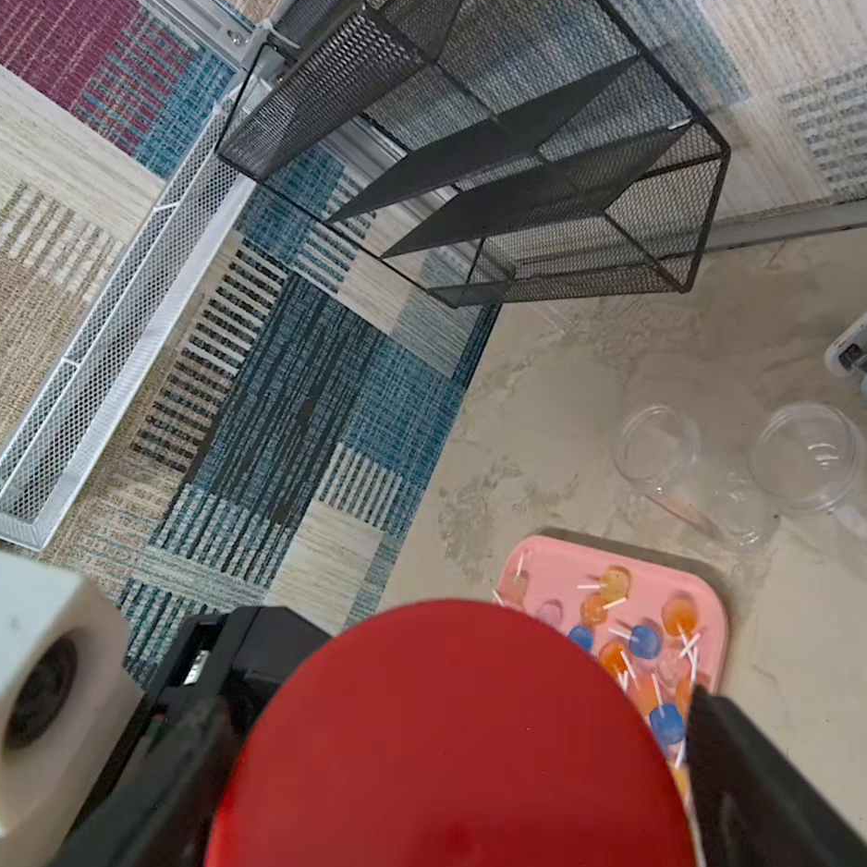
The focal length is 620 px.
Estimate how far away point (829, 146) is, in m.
0.481
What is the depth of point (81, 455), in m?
0.560
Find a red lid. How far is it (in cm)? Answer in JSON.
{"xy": [453, 799], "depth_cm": 8.3}
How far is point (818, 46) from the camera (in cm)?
42.2
